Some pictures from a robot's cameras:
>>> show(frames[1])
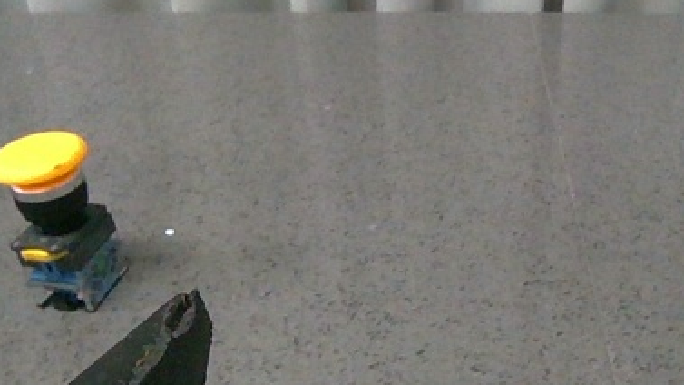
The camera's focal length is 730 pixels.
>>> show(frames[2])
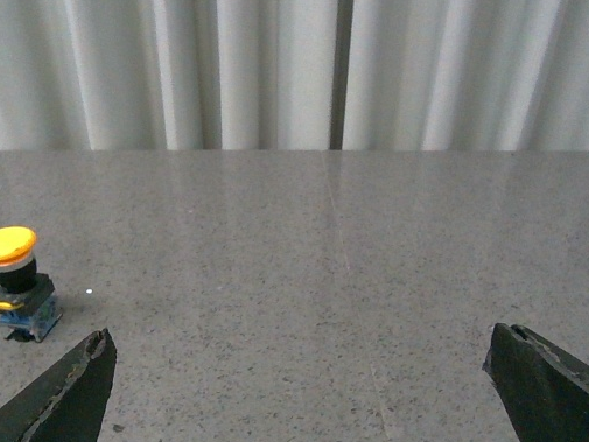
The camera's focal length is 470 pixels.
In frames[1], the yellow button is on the left.
